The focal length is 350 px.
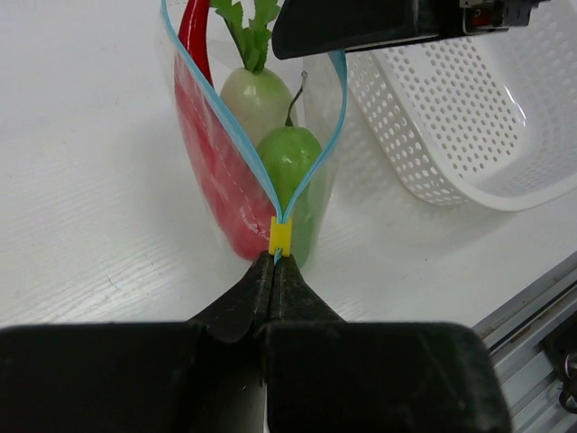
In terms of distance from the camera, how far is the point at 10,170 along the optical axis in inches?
10.52

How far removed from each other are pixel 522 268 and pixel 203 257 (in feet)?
1.058

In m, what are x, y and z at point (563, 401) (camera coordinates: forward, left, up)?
(0.335, -0.261, -0.172)

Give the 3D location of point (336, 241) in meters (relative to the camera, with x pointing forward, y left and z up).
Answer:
(0.320, -0.041, -0.018)

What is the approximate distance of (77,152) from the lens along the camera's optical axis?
11.09 inches

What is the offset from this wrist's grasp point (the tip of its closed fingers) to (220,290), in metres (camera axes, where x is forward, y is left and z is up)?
(0.137, 0.051, -0.040)

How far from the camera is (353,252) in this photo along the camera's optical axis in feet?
1.054

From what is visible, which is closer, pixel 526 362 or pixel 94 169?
pixel 94 169

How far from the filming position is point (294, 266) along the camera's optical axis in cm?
12.5

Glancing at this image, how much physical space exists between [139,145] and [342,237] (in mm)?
193

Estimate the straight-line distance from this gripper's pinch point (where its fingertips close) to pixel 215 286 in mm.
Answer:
152

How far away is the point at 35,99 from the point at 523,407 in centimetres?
50.9

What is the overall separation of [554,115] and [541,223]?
0.117m

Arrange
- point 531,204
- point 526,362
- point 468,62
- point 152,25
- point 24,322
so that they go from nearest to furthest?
point 24,322
point 531,204
point 152,25
point 526,362
point 468,62

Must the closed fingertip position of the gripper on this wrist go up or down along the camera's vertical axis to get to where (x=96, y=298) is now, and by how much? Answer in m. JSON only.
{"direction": "down", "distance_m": 0.041}

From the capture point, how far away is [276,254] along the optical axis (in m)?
0.140

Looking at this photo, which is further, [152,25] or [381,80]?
[152,25]

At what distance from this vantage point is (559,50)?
357mm

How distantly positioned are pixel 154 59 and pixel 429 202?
0.940 feet

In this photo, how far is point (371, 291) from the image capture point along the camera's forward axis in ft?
1.043

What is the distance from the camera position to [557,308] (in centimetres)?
36.4

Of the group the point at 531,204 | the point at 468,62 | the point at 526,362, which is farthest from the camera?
the point at 468,62

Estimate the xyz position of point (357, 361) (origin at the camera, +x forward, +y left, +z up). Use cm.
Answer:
(3.2, -0.6, -1.3)

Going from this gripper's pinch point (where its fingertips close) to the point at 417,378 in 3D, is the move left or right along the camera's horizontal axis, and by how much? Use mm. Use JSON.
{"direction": "right", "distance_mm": 17}

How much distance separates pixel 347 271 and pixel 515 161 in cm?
23.2

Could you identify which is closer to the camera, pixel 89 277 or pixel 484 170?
pixel 89 277

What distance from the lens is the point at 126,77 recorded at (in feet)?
0.998
